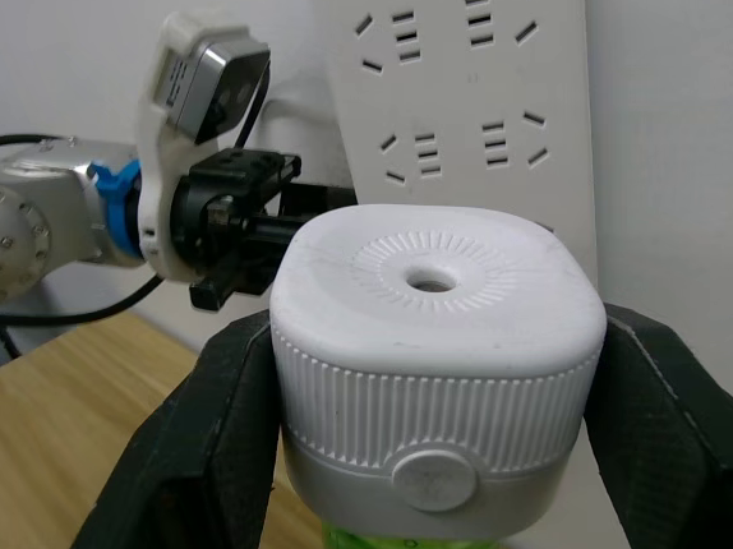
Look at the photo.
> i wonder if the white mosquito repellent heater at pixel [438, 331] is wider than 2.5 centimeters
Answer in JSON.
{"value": true}
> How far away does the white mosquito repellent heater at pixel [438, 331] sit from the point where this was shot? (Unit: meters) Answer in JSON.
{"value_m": 0.07}
